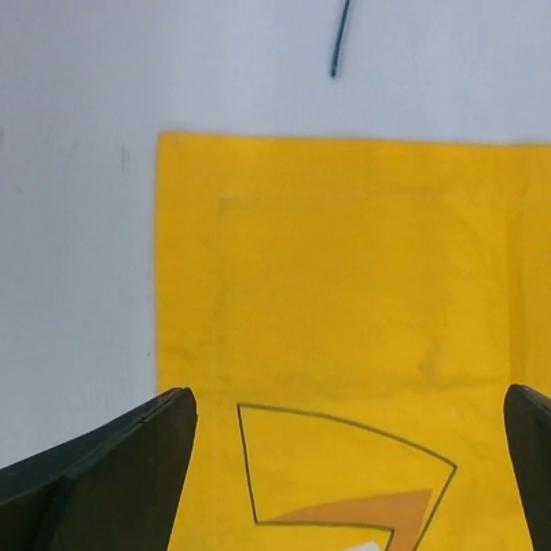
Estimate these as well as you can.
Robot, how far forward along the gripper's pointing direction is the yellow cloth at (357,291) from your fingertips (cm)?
19.9cm more.

